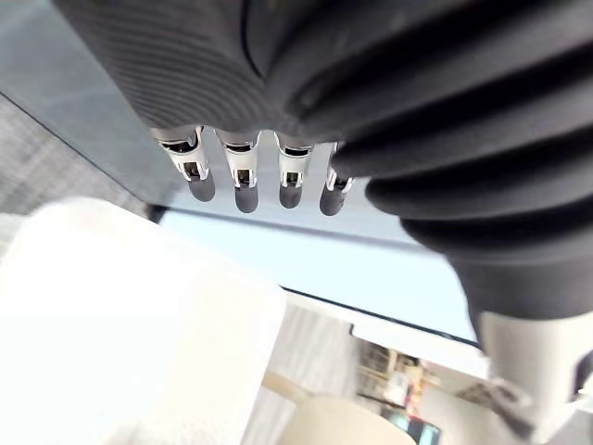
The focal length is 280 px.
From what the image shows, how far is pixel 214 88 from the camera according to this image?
76 millimetres

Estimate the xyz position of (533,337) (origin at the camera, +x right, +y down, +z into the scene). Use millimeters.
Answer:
(84, 39, 103)

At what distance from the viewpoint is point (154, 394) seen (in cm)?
33.5

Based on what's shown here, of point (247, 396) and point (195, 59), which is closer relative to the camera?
point (195, 59)

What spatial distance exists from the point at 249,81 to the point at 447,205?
0.183 feet

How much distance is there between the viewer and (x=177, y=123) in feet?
0.33

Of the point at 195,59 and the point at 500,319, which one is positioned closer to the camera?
the point at 195,59

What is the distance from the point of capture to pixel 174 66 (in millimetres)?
70

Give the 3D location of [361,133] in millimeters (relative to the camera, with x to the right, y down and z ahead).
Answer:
(13, -22, 63)

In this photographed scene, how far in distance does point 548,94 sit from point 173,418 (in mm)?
436

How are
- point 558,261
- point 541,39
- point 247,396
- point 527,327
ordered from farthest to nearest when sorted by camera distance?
point 247,396 > point 527,327 > point 558,261 > point 541,39

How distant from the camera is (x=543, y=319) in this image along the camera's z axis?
9.5cm

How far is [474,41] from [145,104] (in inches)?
3.55

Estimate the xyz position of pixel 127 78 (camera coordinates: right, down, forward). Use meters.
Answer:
(-0.049, -0.042, 0.078)

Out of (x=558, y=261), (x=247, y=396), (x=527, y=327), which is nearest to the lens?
(x=558, y=261)

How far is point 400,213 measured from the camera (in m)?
0.08

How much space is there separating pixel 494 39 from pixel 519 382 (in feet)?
0.46

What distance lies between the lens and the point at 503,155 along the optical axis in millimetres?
53

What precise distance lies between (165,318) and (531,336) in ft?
1.15

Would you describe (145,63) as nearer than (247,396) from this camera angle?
Yes

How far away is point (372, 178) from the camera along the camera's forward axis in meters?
0.08

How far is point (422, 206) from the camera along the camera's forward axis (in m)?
0.07

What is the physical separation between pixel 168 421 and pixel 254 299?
6.82 inches
